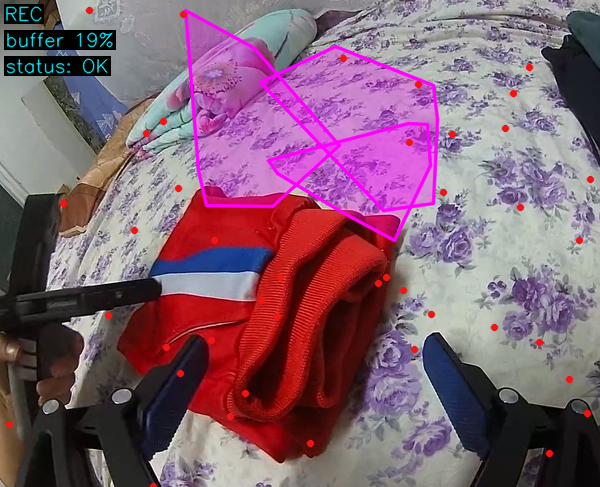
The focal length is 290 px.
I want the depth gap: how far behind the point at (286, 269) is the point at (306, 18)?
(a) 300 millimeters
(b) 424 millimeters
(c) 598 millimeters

b

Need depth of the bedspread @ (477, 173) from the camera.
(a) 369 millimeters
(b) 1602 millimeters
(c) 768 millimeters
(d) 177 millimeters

d

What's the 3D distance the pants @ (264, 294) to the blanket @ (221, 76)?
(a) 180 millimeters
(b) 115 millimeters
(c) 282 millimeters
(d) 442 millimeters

d

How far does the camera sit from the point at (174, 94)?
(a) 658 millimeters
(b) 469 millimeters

b

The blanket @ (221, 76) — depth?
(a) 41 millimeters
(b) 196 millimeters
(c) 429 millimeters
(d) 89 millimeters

c

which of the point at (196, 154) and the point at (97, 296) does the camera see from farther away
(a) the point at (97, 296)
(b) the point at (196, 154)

b

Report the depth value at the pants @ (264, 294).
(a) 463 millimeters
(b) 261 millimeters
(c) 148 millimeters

c

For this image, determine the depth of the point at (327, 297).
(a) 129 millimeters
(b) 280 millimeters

a

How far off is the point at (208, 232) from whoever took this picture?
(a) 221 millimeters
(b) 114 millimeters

a

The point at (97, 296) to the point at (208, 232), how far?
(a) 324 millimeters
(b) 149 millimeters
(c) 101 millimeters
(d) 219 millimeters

c

